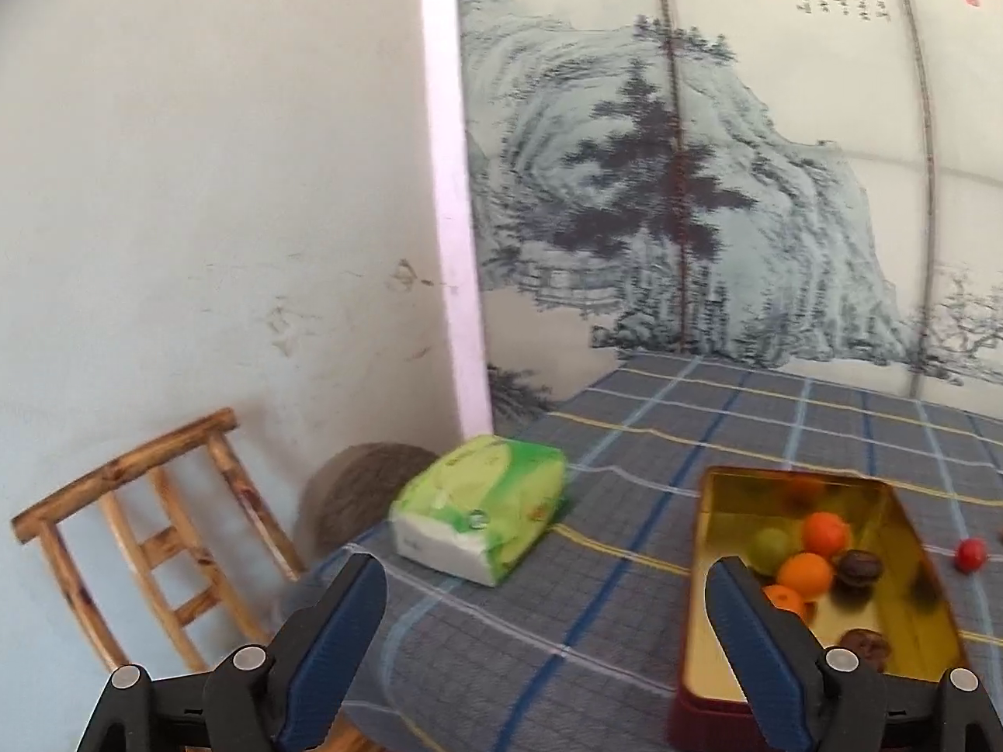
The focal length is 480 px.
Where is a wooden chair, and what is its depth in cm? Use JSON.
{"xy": [208, 570], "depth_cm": 55.4}
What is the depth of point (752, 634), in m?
0.080
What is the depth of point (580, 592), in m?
0.333
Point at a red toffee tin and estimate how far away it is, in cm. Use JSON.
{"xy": [706, 720], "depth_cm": 18.9}
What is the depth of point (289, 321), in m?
0.807
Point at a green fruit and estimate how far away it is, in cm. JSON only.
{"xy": [772, 545], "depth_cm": 31.5}
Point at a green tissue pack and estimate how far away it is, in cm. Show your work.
Position in the image: (484, 507)
Edges: (410, 480), (549, 527)
Apparent size = √((549 − 410)² + (527 − 480)²) = 147 px
Physical size ≈ 11.8 cm
Depth = focal length × physical size / apparent size = 480 × 11.8 / 147 = 38.5 cm
